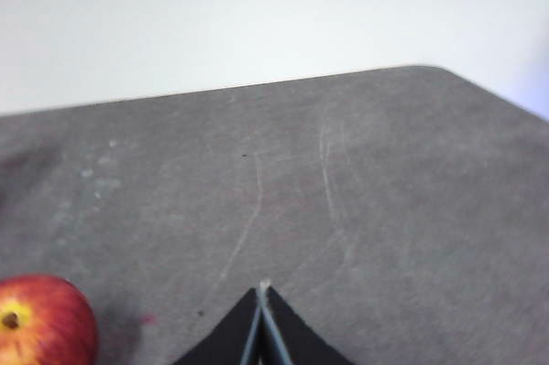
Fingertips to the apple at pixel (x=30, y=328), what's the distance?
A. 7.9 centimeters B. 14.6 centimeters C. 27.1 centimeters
B
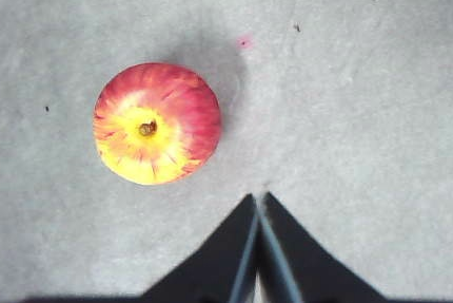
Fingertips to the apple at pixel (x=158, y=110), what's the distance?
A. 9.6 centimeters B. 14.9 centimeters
B
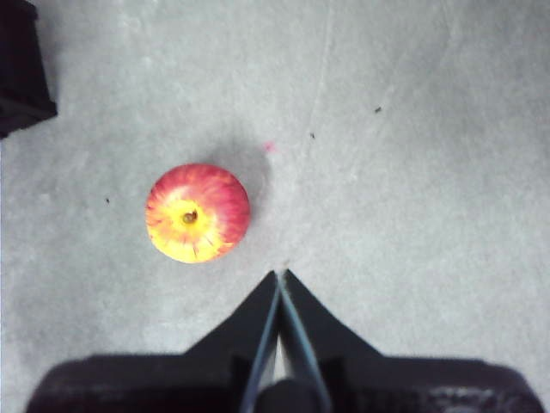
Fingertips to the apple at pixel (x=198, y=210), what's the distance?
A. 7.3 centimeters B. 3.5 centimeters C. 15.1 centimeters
C
